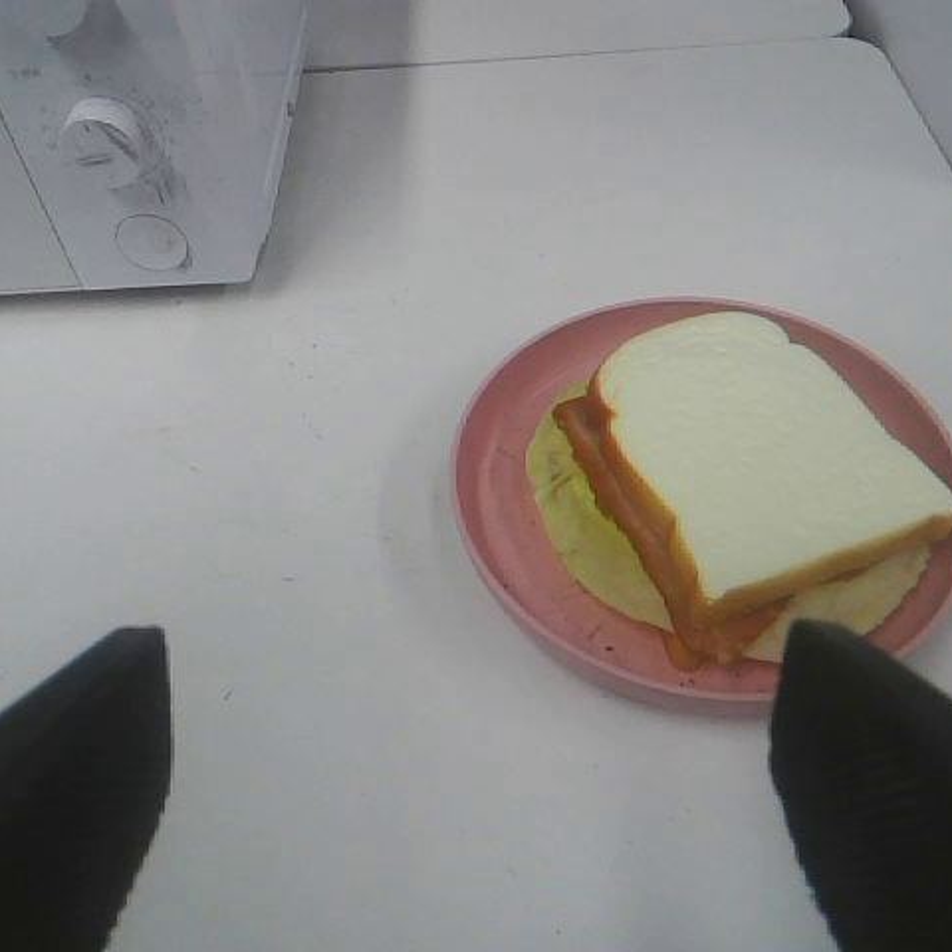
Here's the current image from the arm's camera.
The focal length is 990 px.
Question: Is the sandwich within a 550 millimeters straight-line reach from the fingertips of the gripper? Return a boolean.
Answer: True

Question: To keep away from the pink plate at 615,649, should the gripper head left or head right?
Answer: Left

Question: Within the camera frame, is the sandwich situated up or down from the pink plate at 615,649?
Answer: Up

